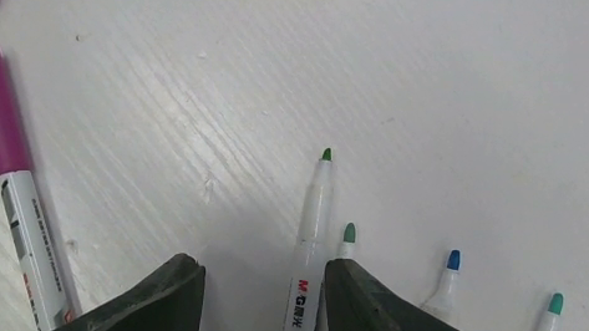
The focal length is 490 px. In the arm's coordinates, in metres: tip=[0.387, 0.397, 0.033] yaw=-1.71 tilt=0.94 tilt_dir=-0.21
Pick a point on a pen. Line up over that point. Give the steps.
Pen: at (308, 260)
Spot straight below the gripper: (259, 265)
Offset right in the picture: about 0.016 m
Offset up in the picture: about 0.002 m
Picture right, in the arm's axes = (cos(yaw), sin(yaw)) = (cos(-1.71), sin(-1.71)) = (-0.139, -0.990)
Picture up, in the arm's axes = (-sin(yaw), cos(yaw)) = (0.990, -0.139)
Move = offset right * picture right + offset up * picture up = 0.016 * (-0.139, -0.990) + 0.002 * (0.990, -0.139) = (0.000, -0.016) m
Goal = tip + move = (0.387, 0.397) + (0.000, -0.016) = (0.387, 0.381) m
Length of the move = sqrt(0.000^2 + (-0.016)^2) = 0.016 m
Lined up already (within 0.02 m)? 0.016 < 0.02, so yes
